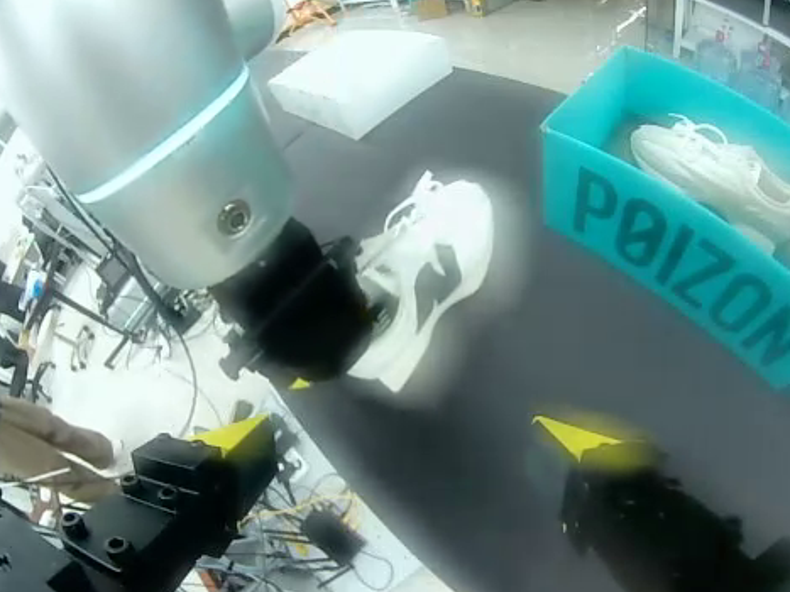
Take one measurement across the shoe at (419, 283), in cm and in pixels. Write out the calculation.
Physical size ≈ 12.4 cm
Opposite edges: (366, 242), (450, 307)
Size in the image = √((450 − 366)² + (307 − 242)²) = 106 px
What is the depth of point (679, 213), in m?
0.247
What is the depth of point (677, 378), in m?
0.302
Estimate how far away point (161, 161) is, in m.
0.095
